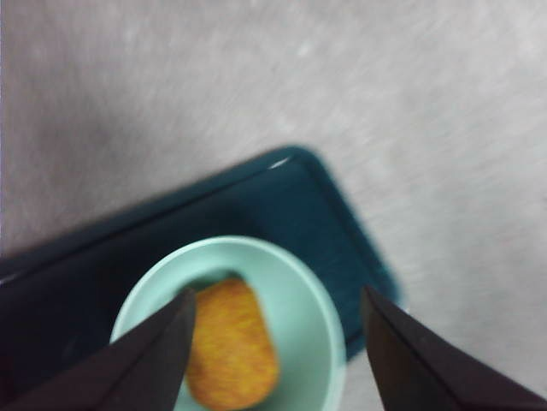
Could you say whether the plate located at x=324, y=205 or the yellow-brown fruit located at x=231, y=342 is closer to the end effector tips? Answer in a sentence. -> Go with the yellow-brown fruit.
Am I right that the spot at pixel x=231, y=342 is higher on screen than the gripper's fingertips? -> No.
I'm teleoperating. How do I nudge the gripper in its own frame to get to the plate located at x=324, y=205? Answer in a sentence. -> The hand-frame displacement from the fingertips to the plate located at x=324, y=205 is 35 mm right, 39 mm down and 189 mm forward.
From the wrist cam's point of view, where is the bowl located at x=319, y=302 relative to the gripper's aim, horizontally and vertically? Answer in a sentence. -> The offset is 22 mm right and 65 mm down.
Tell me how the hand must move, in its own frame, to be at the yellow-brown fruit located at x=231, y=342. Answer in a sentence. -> The fingertips will meet the yellow-brown fruit located at x=231, y=342 after a gripper-frame move of 28 mm left, 78 mm down and 73 mm forward.
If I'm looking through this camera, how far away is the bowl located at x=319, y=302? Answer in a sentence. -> It's 232 mm away.
